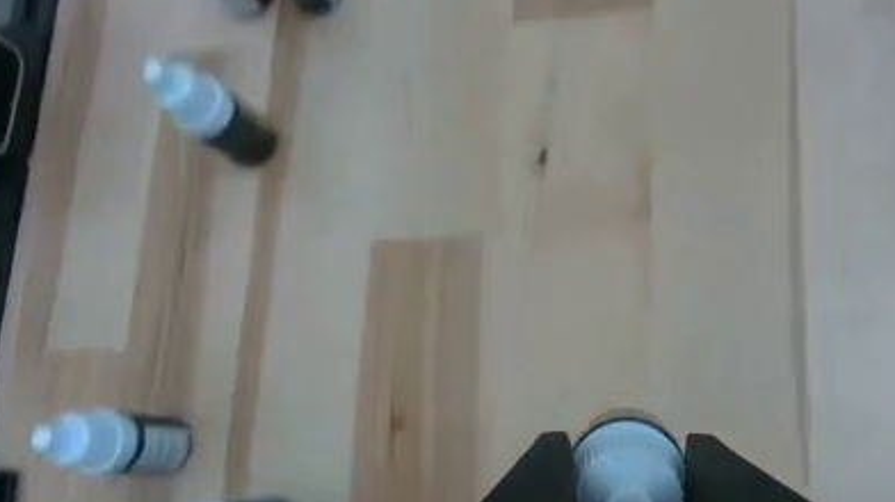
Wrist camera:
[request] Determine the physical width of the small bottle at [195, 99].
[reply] about 1.8 cm
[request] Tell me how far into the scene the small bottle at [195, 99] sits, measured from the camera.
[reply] about 22.1 cm
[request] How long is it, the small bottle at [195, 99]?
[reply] about 4.7 cm
